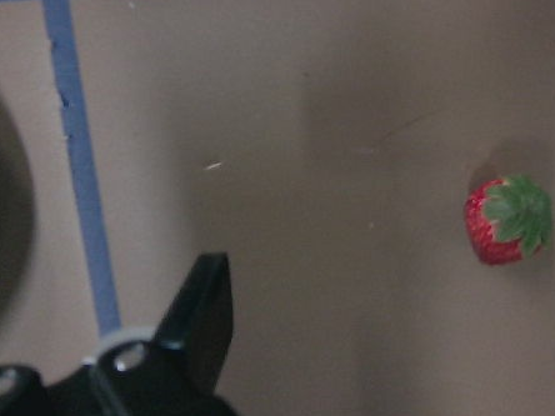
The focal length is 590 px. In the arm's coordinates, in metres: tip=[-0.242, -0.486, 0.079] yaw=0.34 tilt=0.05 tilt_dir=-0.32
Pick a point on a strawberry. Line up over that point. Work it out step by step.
Strawberry: pixel (508, 211)
Spot straight below the gripper: (387, 182)
Error right in the picture ~ 0.046 m
Error up in the picture ~ -0.010 m
Picture right, in the arm's axes = (cos(yaw), sin(yaw)) = (cos(0.34), sin(0.34)) = (0.943, 0.333)
Picture up, in the arm's axes = (-sin(yaw), cos(yaw)) = (-0.333, 0.943)
Move = error right * picture right + error up * picture up = 0.046 * (0.943, 0.333) + (-0.010) * (-0.333, 0.943) = (0.047, 0.006) m
Target = tip + move = (-0.242, -0.486) + (0.047, 0.006) = (-0.195, -0.480) m
Length of the move = sqrt(0.047**2 + 0.006**2) = 0.047 m
Already lined up (within 0.02 m)? 0.047 >= 0.02, so no
